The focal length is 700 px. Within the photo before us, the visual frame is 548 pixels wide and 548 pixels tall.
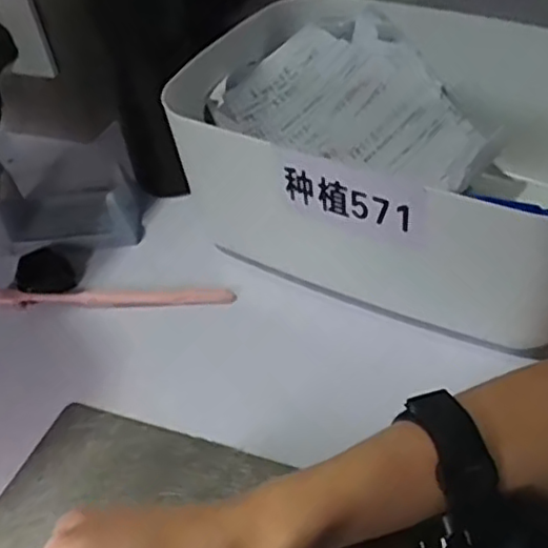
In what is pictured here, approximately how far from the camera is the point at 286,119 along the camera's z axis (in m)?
0.544

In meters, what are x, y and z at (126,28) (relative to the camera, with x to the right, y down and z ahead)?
(-0.101, -0.169, 0.510)

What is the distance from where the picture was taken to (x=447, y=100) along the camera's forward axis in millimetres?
536

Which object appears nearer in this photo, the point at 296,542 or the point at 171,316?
the point at 296,542

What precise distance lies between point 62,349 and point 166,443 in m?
0.116

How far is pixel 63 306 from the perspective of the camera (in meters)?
0.496

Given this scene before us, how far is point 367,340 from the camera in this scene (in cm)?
46.1

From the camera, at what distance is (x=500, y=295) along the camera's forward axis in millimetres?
405

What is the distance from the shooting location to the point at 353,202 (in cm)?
40.4

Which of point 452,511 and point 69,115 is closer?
point 452,511

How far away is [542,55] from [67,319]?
1.213ft

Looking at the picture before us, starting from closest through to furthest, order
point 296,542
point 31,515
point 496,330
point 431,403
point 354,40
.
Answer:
point 296,542 → point 431,403 → point 31,515 → point 496,330 → point 354,40

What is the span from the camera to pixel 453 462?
1.034ft

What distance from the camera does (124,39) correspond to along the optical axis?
20.20 inches

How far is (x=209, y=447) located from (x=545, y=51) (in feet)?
1.121

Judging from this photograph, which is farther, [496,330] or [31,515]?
[496,330]

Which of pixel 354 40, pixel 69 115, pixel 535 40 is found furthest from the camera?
pixel 69 115

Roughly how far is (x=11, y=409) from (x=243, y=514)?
0.224m

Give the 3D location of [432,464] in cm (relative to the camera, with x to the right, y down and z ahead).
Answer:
(7.2, 8.7, 31.0)

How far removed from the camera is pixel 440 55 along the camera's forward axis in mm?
526

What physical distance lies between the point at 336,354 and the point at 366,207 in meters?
0.114

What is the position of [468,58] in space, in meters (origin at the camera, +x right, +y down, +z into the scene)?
(0.141, -0.155, 0.515)

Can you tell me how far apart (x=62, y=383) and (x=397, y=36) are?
1.137 feet
